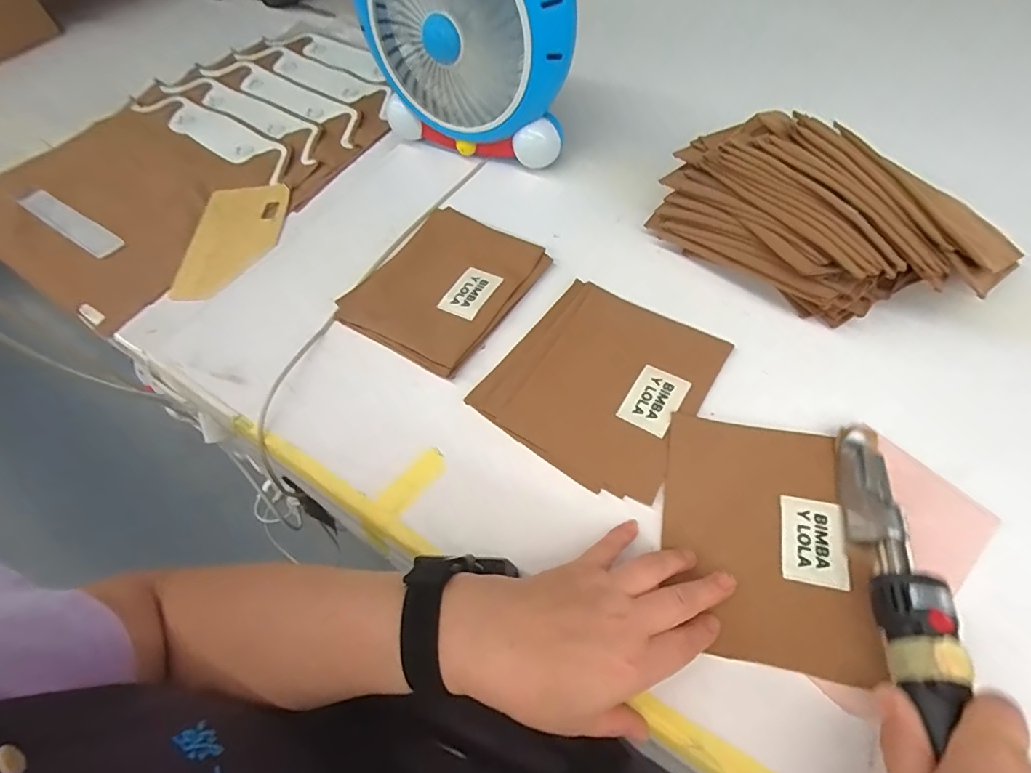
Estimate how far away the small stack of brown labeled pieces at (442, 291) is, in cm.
49.2
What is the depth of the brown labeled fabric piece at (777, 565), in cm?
35.2
